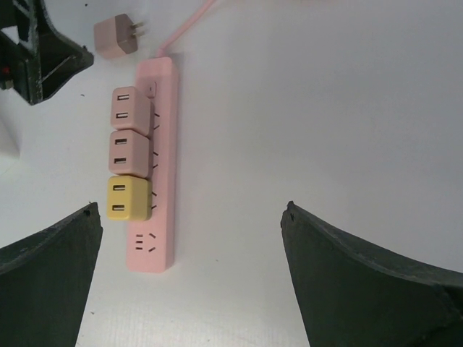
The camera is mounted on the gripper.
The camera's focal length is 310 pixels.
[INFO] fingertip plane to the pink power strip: 21.2 cm
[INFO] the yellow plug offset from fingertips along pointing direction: 7.9 cm
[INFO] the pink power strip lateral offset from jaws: left 3.9 cm
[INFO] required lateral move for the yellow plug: left
